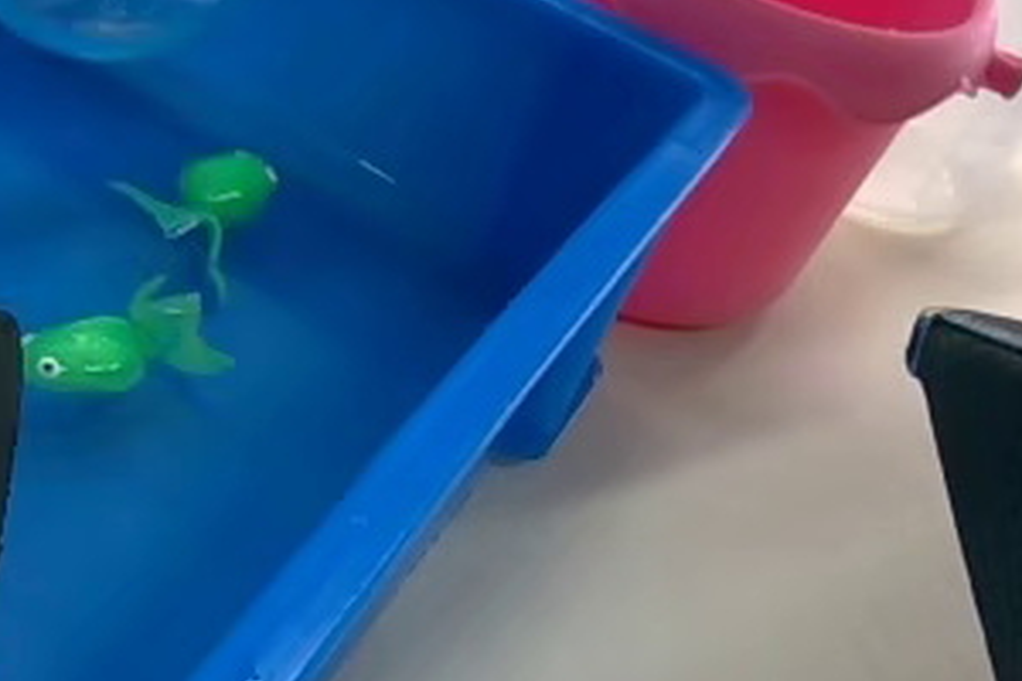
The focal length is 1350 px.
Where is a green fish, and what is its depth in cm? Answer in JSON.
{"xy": [229, 188], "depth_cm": 28.6}
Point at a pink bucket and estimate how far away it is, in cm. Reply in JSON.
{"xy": [856, 42], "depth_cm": 27.3}
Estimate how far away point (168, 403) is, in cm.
24.9
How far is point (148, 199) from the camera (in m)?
0.291
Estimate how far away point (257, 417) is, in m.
0.254
